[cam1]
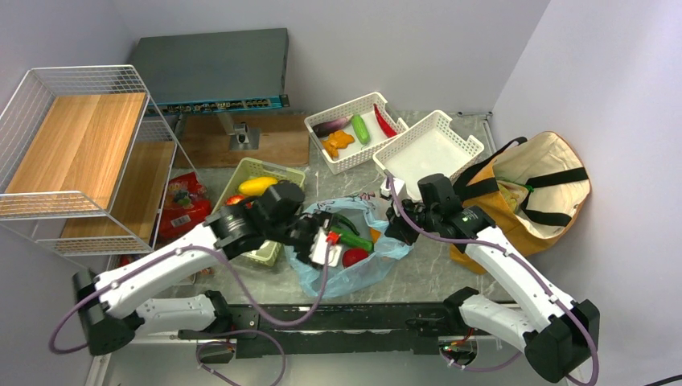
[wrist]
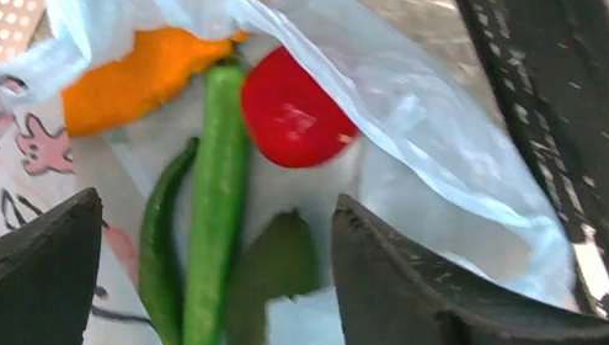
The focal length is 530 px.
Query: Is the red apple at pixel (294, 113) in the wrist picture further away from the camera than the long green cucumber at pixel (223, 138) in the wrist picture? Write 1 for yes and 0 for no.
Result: 0
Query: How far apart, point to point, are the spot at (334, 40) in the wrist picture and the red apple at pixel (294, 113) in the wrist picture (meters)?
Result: 0.064
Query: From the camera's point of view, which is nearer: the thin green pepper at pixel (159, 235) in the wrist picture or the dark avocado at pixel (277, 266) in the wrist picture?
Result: dark avocado
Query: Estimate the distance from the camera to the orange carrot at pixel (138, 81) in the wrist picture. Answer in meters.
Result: 0.365
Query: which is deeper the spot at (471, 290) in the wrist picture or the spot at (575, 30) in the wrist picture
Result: spot at (575, 30) in the wrist picture
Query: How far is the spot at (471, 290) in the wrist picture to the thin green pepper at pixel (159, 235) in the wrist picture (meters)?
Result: 0.328
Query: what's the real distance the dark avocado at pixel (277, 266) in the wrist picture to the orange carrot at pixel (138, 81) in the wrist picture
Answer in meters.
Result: 0.161
